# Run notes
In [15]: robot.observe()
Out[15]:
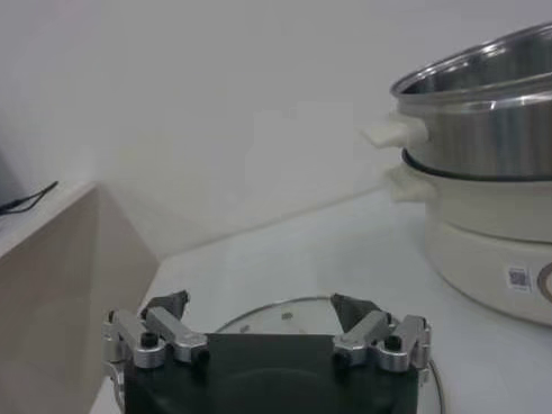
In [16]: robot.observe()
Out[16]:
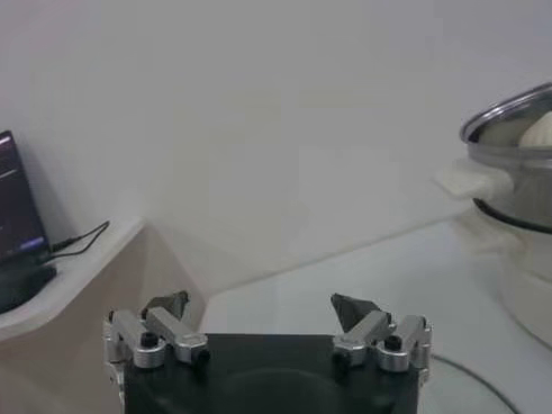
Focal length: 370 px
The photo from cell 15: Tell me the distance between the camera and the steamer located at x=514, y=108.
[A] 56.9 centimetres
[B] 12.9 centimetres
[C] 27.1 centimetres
[C] 27.1 centimetres

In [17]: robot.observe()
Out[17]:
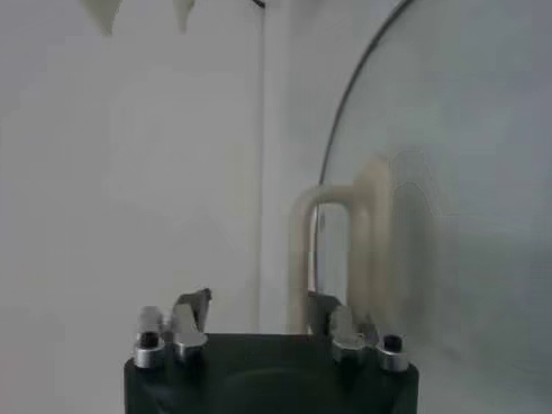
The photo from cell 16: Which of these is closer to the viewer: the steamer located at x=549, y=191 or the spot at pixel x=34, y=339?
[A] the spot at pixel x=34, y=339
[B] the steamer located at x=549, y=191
[B] the steamer located at x=549, y=191

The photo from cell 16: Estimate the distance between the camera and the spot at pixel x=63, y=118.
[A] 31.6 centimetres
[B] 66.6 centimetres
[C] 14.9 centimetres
[B] 66.6 centimetres

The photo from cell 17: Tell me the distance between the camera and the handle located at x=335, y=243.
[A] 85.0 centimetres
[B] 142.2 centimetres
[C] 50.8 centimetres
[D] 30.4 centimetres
[D] 30.4 centimetres

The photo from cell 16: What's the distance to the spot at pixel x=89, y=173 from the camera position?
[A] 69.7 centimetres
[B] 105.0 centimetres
[A] 69.7 centimetres

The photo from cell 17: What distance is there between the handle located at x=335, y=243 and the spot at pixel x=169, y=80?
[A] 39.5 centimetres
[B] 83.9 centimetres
[A] 39.5 centimetres

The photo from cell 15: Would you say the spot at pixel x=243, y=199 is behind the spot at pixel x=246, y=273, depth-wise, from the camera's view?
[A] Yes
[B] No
[A] Yes

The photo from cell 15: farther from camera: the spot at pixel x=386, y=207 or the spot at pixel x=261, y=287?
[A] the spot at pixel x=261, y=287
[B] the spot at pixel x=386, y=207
[B] the spot at pixel x=386, y=207

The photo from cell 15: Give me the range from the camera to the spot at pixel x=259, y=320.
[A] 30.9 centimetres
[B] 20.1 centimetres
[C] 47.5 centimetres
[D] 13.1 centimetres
[C] 47.5 centimetres

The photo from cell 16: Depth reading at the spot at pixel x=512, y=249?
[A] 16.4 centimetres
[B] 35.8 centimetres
[B] 35.8 centimetres

